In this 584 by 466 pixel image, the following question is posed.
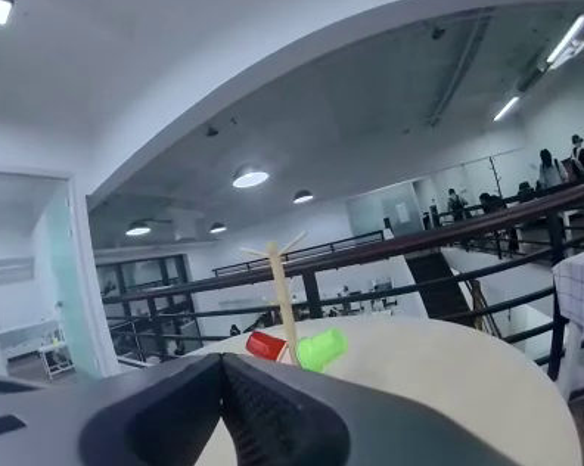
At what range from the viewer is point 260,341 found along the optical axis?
1.415 ft

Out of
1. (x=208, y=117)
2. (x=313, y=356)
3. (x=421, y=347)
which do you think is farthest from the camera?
(x=208, y=117)

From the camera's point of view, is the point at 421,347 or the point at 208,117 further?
the point at 208,117

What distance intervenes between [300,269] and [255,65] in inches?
47.78

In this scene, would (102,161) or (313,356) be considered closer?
(313,356)

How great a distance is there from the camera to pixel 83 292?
146.4 centimetres

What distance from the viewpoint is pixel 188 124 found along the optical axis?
1449mm

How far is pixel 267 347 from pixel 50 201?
9.224 feet

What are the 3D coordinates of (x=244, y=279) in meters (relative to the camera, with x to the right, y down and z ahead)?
(-0.275, 0.275, 1.273)

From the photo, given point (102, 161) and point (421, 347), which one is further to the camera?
point (102, 161)

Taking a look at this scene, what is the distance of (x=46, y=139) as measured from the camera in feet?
4.469

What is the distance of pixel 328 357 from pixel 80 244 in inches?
95.45

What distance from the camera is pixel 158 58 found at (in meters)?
1.463

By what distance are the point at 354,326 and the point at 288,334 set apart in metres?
0.433

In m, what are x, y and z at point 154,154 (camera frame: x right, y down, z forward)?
(-1.142, -0.709, 1.610)

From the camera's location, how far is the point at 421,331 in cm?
60.9

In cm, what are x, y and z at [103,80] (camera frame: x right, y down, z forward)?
(-194.4, -179.7, 163.1)

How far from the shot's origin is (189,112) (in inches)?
52.83

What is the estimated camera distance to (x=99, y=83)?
5.334 ft

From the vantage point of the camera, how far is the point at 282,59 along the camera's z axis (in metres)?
1.189

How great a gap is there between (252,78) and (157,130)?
0.816m

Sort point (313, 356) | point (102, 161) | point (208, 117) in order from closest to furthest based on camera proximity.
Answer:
point (313, 356) → point (208, 117) → point (102, 161)

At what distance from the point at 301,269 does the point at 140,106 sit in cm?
189.7
